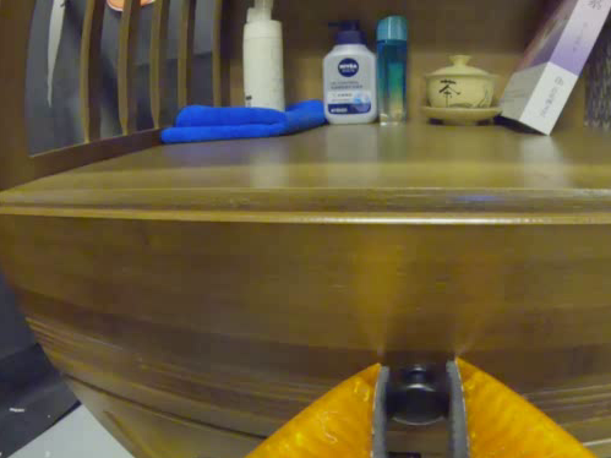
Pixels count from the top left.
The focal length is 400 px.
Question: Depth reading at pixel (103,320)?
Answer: Approximately 185 millimetres.

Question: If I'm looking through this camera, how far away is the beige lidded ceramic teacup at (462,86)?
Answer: Approximately 332 millimetres.

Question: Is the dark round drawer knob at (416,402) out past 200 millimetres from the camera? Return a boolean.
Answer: False

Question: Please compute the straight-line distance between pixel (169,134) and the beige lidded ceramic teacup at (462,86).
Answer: Approximately 289 millimetres.

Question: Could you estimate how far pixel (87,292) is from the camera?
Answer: Approximately 182 millimetres.

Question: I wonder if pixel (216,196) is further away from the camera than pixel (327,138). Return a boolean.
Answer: False

